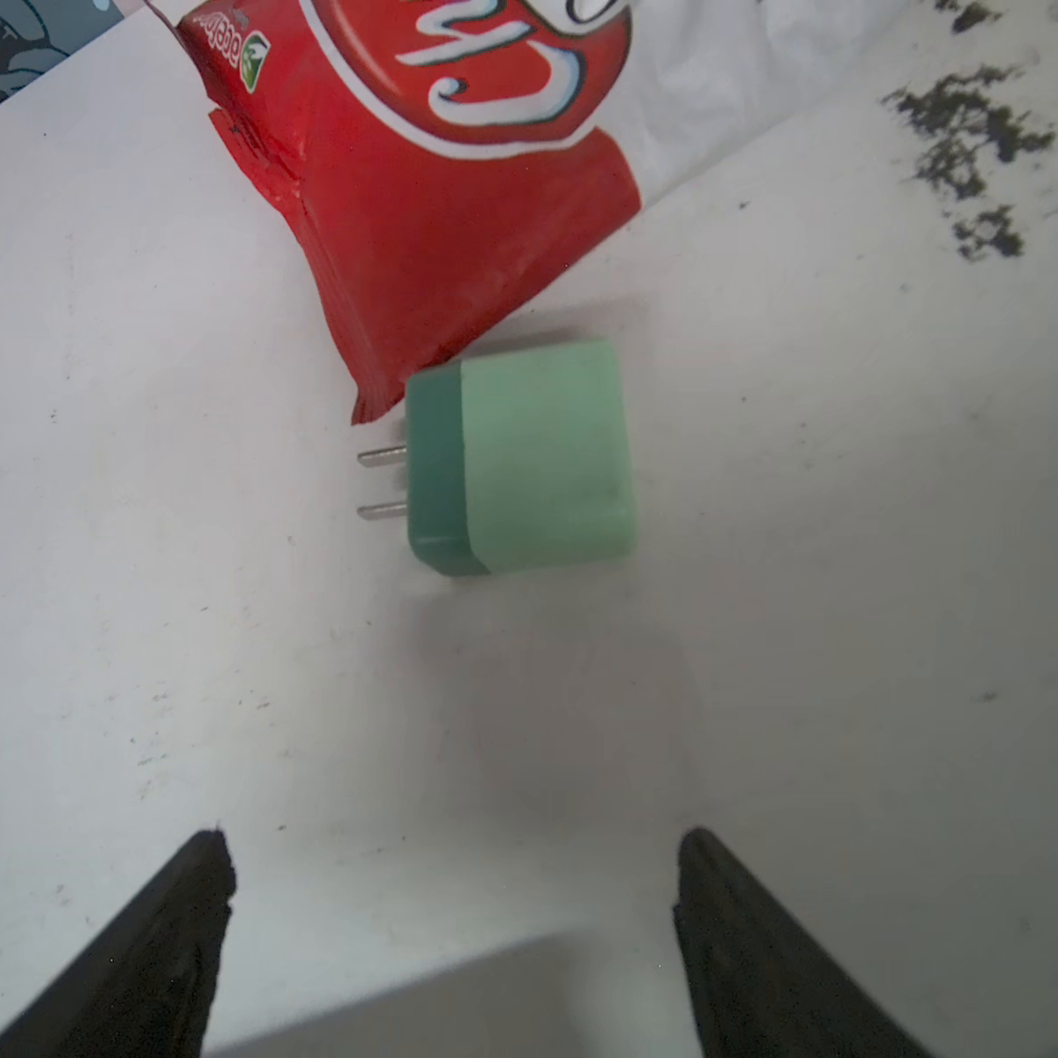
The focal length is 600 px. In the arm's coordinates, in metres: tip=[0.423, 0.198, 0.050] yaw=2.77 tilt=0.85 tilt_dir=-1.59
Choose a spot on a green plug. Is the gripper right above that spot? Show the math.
Green plug: pixel (517, 457)
Where the gripper would land: (506, 824)
Error right in the image ≈ 0.012 m
Error up in the image ≈ 0.066 m
Image right, in the arm's axes = (cos(yaw), sin(yaw)) = (cos(2.77), sin(2.77)) = (-0.932, 0.363)
Image up, in the arm's axes = (-sin(yaw), cos(yaw)) = (-0.363, -0.932)
Move = error right × image right + error up × image up = 0.012 × (-0.932, 0.363) + 0.066 × (-0.363, -0.932) = (-0.035, -0.057) m
New position = tip + move = (0.423, 0.198) + (-0.035, -0.057) = (0.388, 0.141) m
Length of the move = √((-0.035)² + (-0.057)²) = 0.067 m
Lined up (within 0.02 m)? 0.067 ≥ 0.02, so no
